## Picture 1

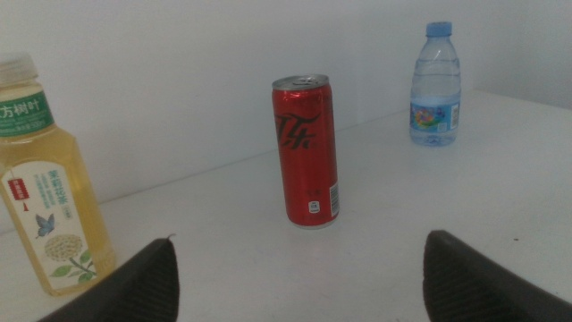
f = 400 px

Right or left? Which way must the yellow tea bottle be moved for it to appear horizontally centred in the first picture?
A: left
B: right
B
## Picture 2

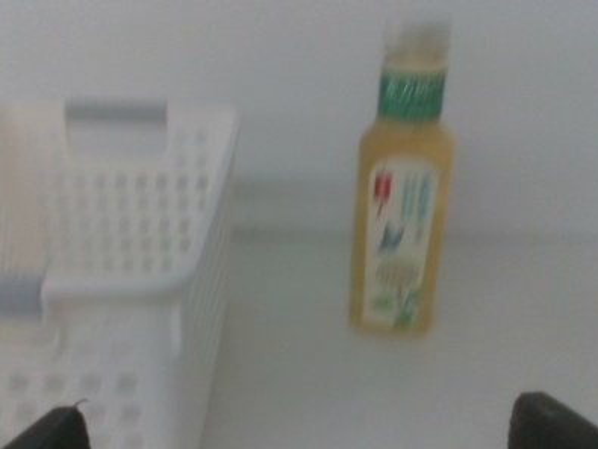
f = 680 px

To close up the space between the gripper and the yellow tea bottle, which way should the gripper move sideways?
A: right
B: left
A
